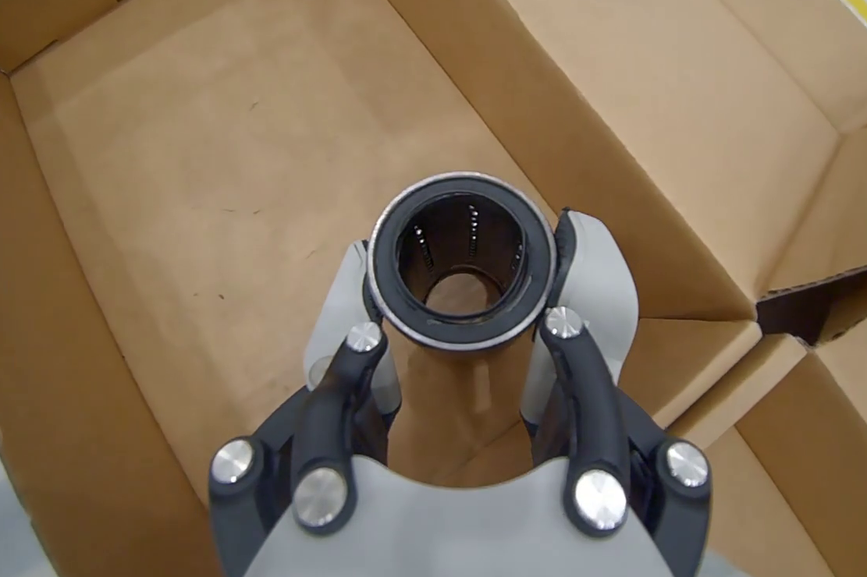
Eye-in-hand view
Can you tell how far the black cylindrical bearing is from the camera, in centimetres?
Maybe 9.8 cm.
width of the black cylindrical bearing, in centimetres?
My estimate is 5.2 cm.
